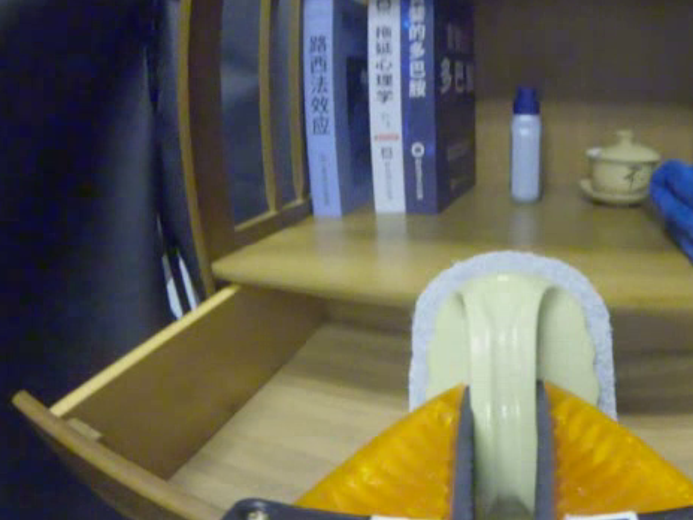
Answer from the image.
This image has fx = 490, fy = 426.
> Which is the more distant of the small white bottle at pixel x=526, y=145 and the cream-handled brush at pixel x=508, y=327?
small white bottle
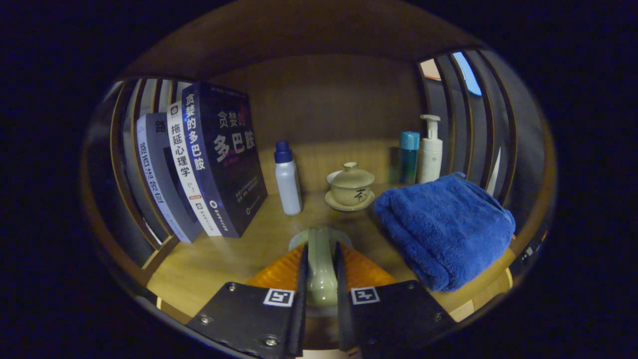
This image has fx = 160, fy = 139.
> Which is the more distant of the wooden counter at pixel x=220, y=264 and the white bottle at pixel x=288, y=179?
white bottle
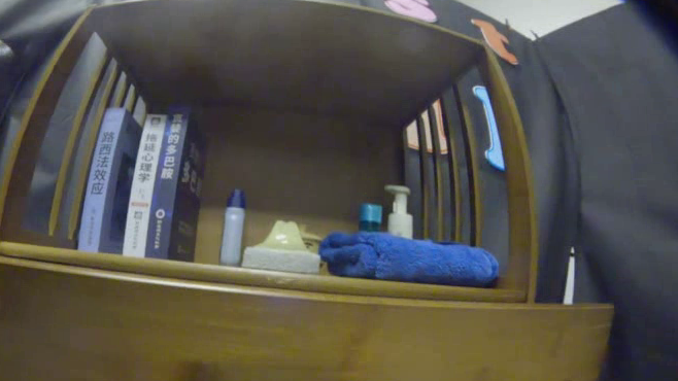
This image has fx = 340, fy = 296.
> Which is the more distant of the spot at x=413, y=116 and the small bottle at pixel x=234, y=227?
spot at x=413, y=116
